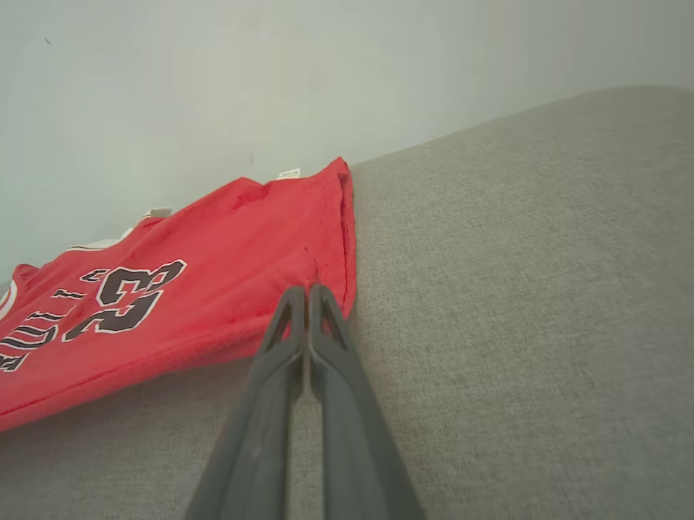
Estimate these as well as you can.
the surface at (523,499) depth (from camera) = 11.9 cm
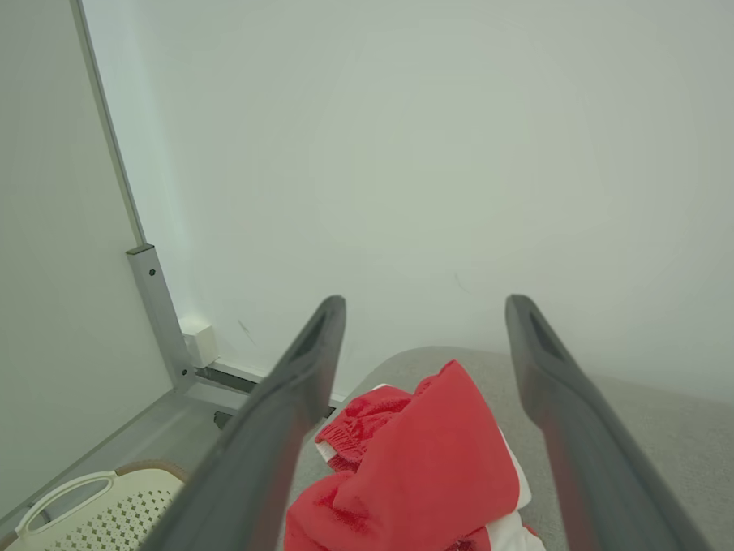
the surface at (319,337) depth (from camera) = 9.2 cm
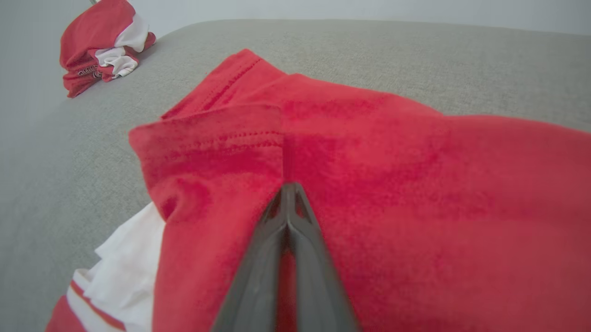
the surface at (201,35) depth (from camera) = 32.8 cm
